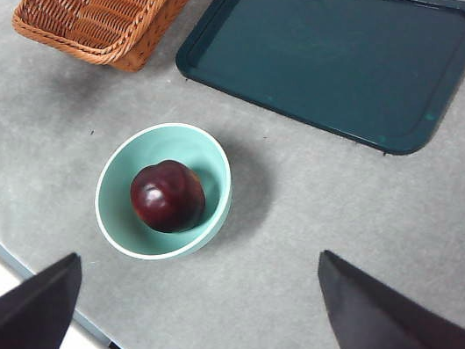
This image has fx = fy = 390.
Can you tell me whether the plum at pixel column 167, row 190 or the dark teal tray at pixel column 363, row 62 is farther from the gripper's fingertips?
=> The dark teal tray
Tell me: which way should the gripper move sideways to avoid the bowl at pixel column 184, row 143, left or right?
=> Right
in the photo, does the dark teal tray at pixel column 363, row 62 have to go down or up to get to the bowl at pixel column 184, row 143?
=> Down
If we drive the gripper forward 10 cm, do the fingertips stop short of the point where they'd be even with the bowl at pixel column 184, row 143?
=> Yes
